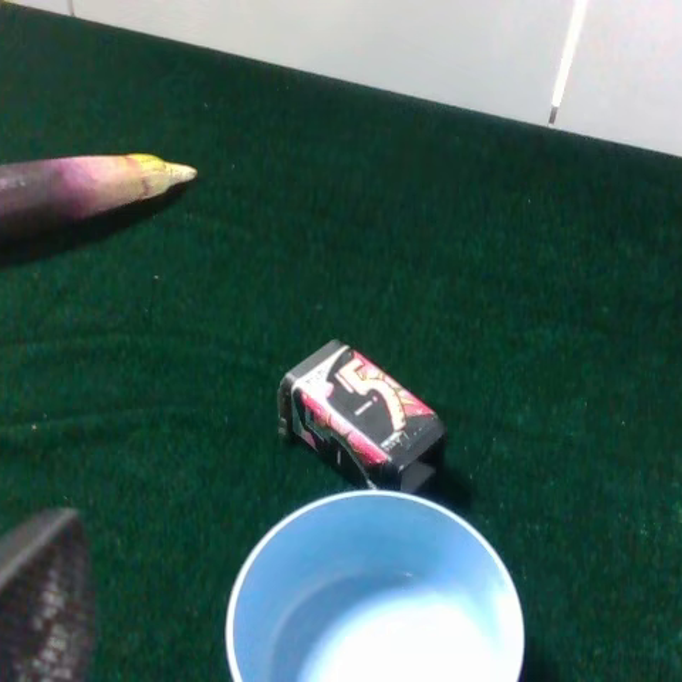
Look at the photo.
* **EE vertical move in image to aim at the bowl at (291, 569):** down
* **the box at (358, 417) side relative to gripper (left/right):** left
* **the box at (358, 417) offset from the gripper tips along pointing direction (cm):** 27.1
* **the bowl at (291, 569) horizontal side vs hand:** left
